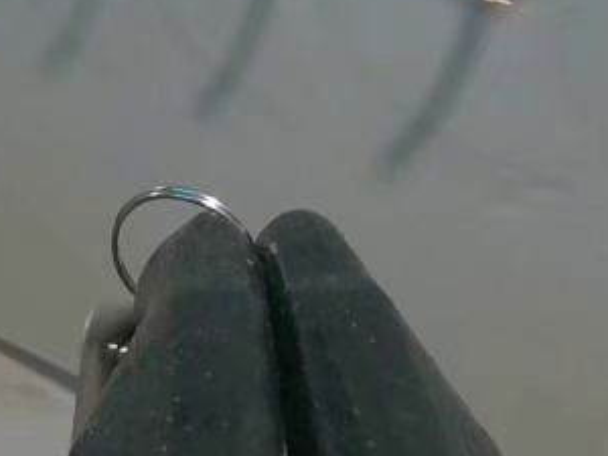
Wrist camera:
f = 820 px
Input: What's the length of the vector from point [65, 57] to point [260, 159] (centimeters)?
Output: 7.4 cm
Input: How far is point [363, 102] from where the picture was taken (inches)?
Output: Maybe 8.5 in.
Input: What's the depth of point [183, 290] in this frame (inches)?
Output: Estimated at 2.9 in.
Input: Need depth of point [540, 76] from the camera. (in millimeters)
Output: Looks like 199 mm.
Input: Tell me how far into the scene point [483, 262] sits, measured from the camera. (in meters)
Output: I'd estimate 0.216 m.
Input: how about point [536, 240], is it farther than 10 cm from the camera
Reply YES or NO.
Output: YES
